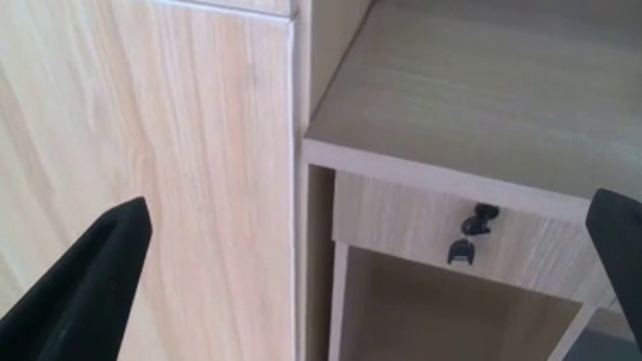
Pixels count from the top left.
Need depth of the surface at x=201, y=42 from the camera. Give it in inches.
18.4
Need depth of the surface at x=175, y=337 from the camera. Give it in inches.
31.9
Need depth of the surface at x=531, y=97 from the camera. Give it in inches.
22.0
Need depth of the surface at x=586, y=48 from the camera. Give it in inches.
24.5
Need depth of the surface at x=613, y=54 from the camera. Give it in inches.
24.3
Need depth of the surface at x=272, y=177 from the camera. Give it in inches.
21.6
